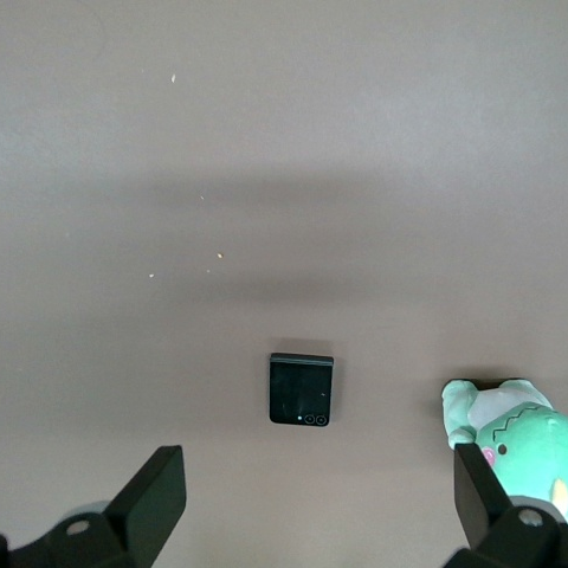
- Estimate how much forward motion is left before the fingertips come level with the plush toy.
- roughly 18.9 centimetres
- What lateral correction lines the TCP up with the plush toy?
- right 16.3 centimetres
